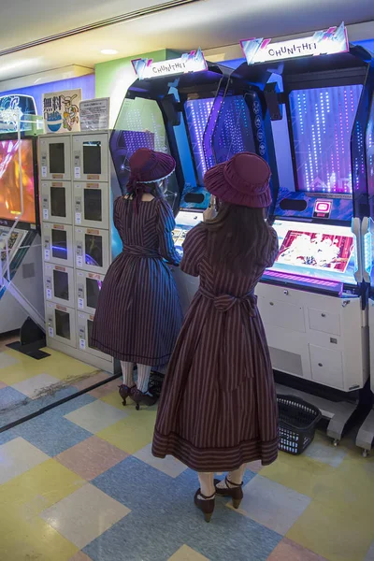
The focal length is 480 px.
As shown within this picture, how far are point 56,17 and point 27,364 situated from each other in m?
2.93

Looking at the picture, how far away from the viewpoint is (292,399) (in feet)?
10.6

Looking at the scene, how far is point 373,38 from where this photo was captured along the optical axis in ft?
12.1

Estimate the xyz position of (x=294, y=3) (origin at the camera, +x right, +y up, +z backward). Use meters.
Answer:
(0.74, 1.91, -3.32)

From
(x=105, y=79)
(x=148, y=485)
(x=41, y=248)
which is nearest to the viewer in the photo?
(x=148, y=485)

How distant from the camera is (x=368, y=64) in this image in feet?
8.71

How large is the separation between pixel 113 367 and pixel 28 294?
132cm

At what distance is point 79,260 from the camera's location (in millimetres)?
4098

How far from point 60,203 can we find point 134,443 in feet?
7.22

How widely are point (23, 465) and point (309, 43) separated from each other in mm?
2883

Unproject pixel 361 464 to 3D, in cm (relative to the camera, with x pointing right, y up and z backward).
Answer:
(103, -108, -284)

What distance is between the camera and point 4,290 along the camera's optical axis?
4.52 metres

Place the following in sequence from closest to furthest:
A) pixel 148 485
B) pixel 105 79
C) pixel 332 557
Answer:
pixel 332 557, pixel 148 485, pixel 105 79

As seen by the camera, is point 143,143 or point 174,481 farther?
point 143,143

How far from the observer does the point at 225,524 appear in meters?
2.36

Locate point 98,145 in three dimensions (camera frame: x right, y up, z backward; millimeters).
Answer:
(-689, 1053, -3750)

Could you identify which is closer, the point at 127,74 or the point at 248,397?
the point at 248,397

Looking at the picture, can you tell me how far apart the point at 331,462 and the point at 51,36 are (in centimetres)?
441

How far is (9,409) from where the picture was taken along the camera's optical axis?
11.3 ft

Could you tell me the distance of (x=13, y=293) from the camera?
176 inches

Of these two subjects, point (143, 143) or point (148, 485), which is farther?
point (143, 143)

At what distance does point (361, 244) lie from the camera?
8.80 ft

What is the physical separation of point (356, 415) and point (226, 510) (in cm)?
123
